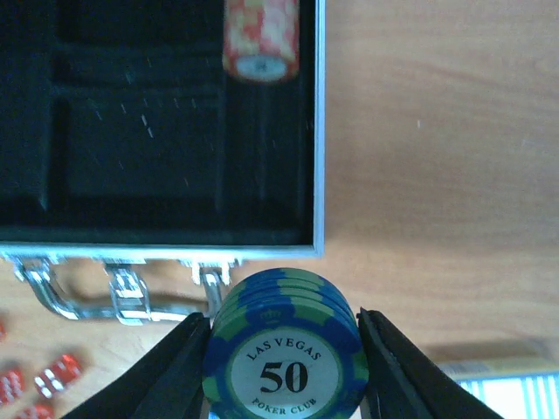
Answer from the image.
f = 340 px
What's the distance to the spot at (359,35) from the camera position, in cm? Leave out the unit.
20.1
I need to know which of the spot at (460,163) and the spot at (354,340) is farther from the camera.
spot at (460,163)
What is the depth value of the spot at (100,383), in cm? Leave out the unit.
19.9
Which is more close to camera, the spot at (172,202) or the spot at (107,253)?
spot at (107,253)
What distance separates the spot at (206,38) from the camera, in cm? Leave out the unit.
19.6
